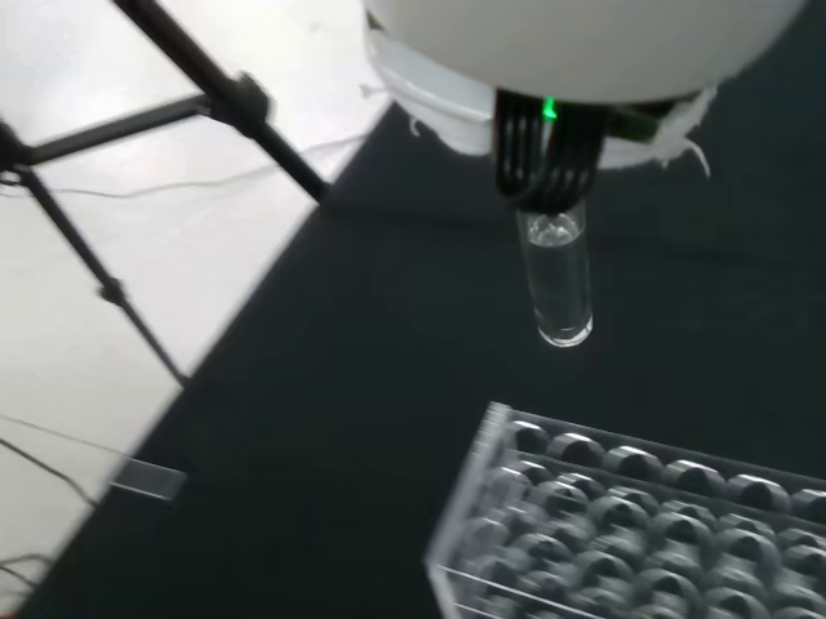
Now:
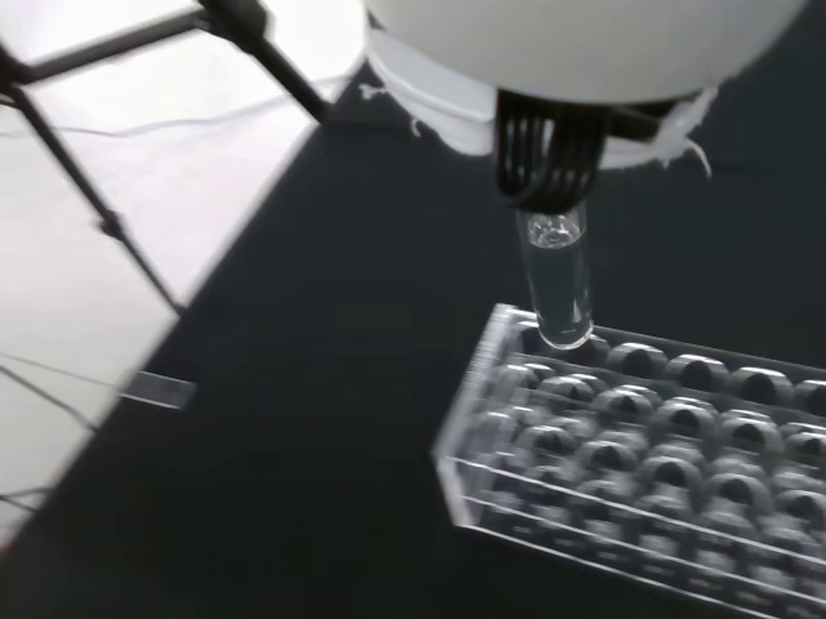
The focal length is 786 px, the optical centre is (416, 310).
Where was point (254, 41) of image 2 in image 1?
[256, 126]
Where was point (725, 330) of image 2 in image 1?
[722, 431]
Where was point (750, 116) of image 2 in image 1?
[744, 210]
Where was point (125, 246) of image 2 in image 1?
[127, 314]
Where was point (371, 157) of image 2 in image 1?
[369, 242]
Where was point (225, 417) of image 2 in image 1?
[214, 510]
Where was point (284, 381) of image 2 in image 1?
[276, 473]
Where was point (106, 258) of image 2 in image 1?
[107, 318]
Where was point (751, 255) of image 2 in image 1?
[747, 353]
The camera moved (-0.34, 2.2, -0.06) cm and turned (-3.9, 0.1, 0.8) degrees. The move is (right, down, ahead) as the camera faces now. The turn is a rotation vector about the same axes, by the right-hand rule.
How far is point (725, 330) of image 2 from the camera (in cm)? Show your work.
Same point in image 1: (722, 431)
Lens distortion: small
Corrected for the turn = (722, 431) rotated by (3.9, -0.1, -0.8) degrees = (719, 372)
Disparity in y = 372 − 330 = 42 px
Pixels from centre = 372 − 310 = 62 px
Depth = (focal length × move down − pixels from centre × move ahead) ÷ disparity = (786 × 2.2 − 62 × (-0.06)) ÷ 42 = (1729.2 − (-3.72)) ÷ 42 = 1732.92 ÷ 42 = 41.3 cm
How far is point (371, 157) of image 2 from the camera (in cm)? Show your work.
Same point in image 1: (369, 242)
Lens distortion: small
Corrected for the turn = (369, 242) rotated by (3.9, -0.1, -0.8) degrees = (366, 188)
Disparity in y = 188 − 157 = 31 px
Pixels from centre = 188 − 310 = -122 px
Depth = (focal length × move down − pixels from centre × move ahead) ÷ disparity = (786 × 2.2 − (-122) × (-0.06)) ÷ 31 = (1729.2 − 7.32) ÷ 31 = 1721.88 ÷ 31 = 55.5 cm
